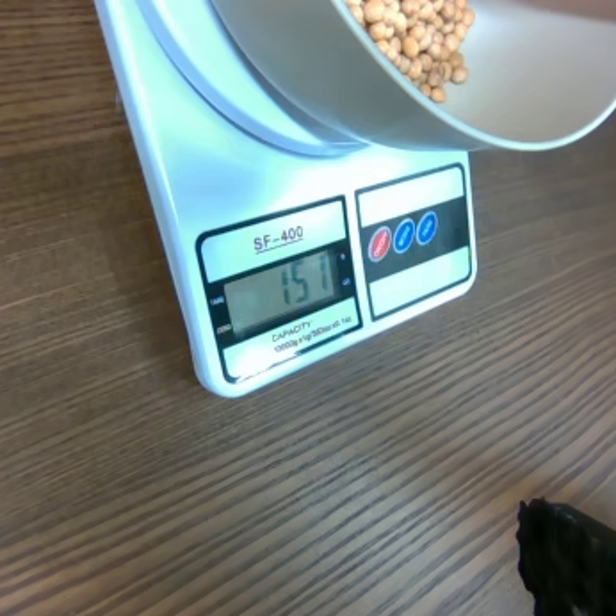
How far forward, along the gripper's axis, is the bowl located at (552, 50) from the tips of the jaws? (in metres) 0.154 metres
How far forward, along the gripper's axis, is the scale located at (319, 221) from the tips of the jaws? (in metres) 0.142 metres
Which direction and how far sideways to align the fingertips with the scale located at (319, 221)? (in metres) 0.020 metres right
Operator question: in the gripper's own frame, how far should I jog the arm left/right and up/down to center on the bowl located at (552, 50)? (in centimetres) 10.1 centimetres right / 6.9 centimetres up
